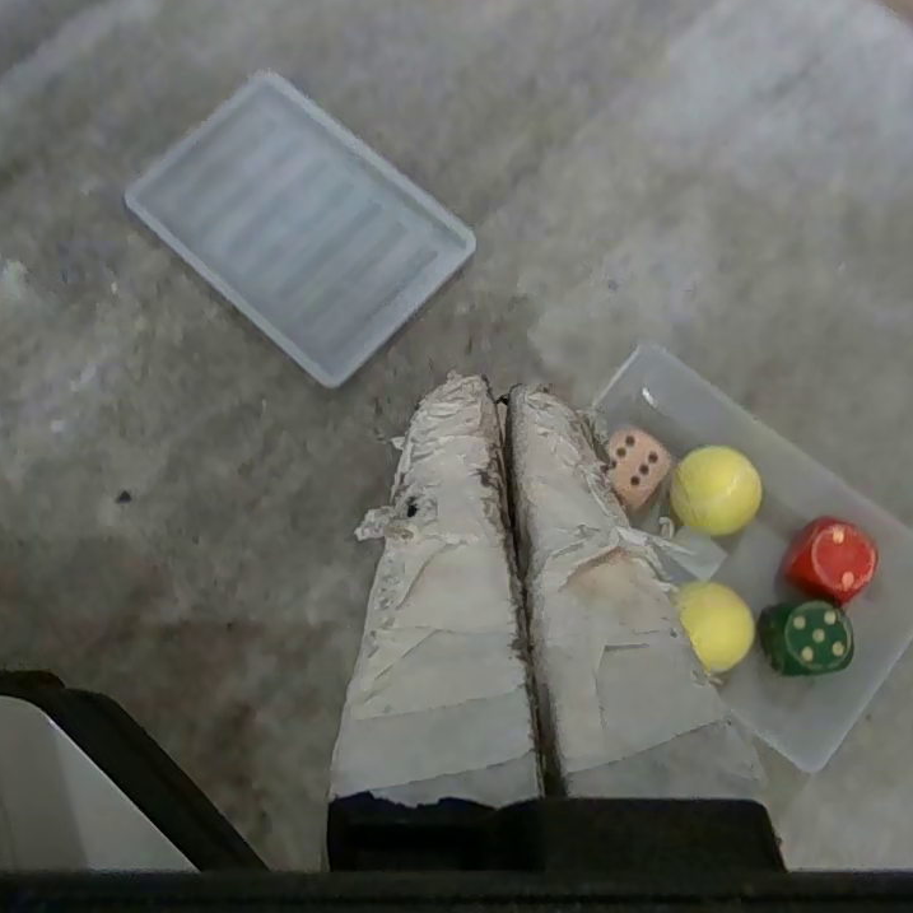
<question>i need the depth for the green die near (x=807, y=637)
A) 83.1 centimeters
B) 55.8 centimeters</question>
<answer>B</answer>
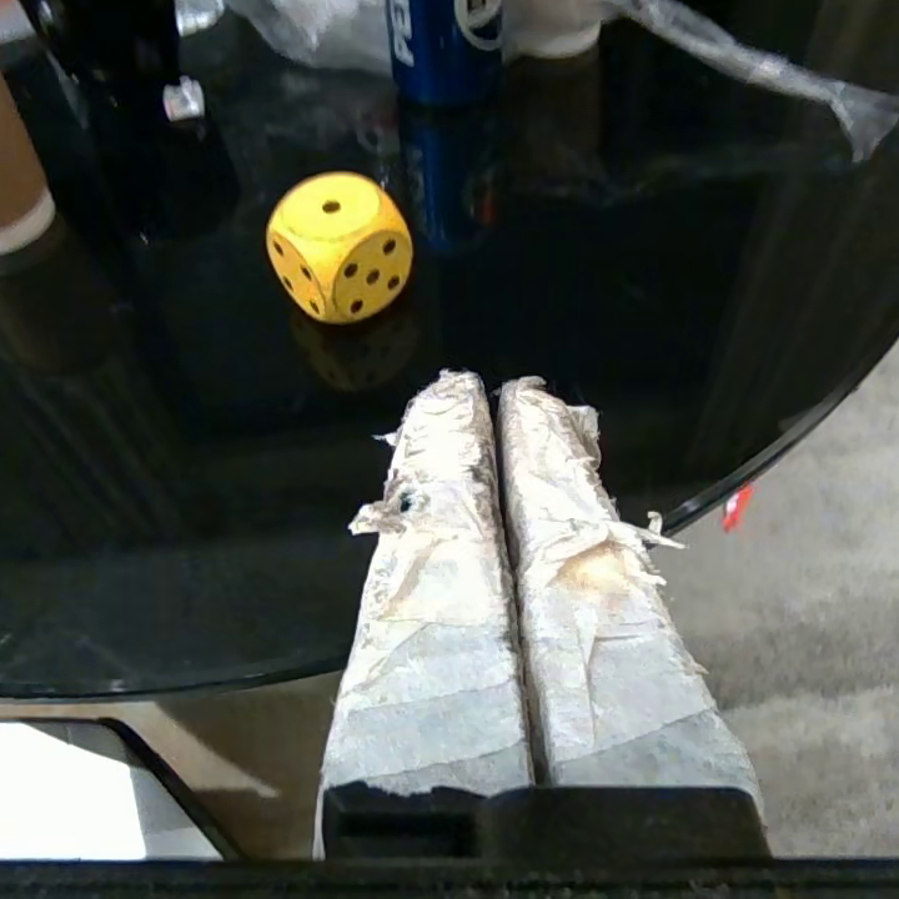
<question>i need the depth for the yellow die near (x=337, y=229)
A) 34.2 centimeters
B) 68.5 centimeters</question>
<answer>A</answer>
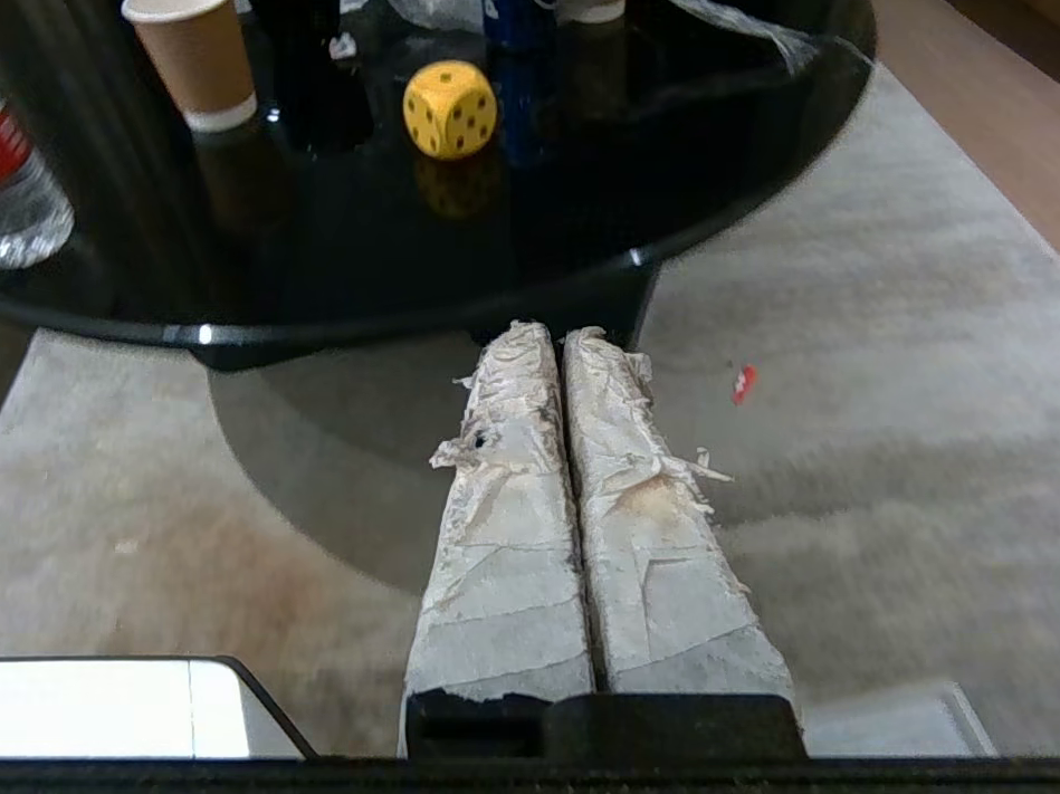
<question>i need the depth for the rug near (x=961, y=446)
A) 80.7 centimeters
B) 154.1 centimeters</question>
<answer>A</answer>
